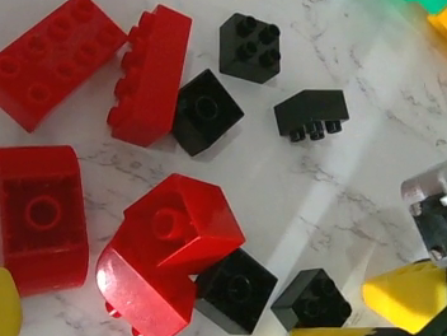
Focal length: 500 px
**Question:** how far in front of the tool tip is the red bricks near <48, 61>, along the approach
Give it in cm.
**Answer:** 13.7 centimeters

**Question:** Which direction, left or right, aligns the end effector with the red bricks near <48, 61>?
**Answer:** left

